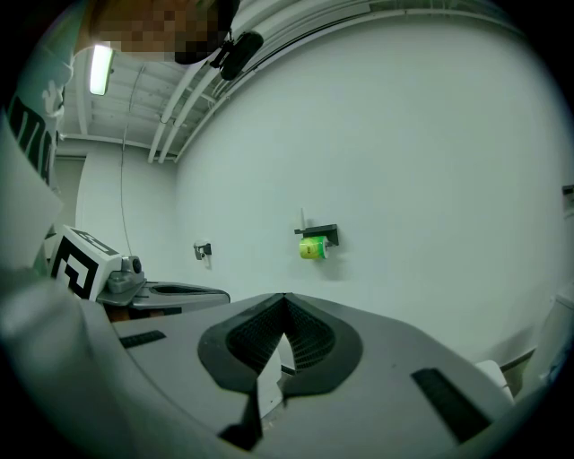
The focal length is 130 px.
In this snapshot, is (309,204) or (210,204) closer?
(309,204)

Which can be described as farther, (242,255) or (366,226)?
(242,255)

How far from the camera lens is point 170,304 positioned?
8.4 cm

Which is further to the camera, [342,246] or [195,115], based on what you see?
[195,115]

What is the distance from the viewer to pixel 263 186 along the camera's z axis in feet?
2.631

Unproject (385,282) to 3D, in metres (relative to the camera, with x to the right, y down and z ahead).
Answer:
(0.418, 0.241, 0.465)

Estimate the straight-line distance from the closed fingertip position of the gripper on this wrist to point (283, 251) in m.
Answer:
0.635

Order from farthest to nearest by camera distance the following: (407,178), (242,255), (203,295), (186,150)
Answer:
1. (186,150)
2. (242,255)
3. (407,178)
4. (203,295)

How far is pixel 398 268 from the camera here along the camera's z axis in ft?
1.432

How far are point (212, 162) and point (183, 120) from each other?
73.9 centimetres

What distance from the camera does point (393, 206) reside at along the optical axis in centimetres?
45.0

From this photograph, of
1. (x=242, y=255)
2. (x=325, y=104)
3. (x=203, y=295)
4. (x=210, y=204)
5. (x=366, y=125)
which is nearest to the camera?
(x=203, y=295)

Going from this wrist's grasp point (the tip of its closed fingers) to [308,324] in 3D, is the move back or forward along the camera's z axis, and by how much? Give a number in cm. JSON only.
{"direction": "back", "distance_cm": 3.1}

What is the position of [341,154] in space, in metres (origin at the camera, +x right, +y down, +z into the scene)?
(0.256, -0.328, 0.552)

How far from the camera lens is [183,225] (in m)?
1.586

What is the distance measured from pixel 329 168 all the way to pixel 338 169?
43mm

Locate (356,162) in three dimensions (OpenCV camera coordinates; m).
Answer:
(0.310, -0.277, 0.519)

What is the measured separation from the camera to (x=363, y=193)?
0.512 metres

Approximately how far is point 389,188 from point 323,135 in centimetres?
40.4

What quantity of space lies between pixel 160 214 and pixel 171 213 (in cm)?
17.3

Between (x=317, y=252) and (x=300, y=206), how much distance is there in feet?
0.869

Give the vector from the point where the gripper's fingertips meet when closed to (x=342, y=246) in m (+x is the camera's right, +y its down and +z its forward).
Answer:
(0.259, 0.038, 0.463)

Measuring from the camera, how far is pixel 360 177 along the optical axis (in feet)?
1.684

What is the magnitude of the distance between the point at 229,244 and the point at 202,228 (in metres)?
0.502

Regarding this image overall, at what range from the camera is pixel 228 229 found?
3.304 ft

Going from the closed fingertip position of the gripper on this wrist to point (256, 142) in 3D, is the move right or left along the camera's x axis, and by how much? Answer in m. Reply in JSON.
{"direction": "left", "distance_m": 0.197}

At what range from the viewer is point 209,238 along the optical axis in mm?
1180
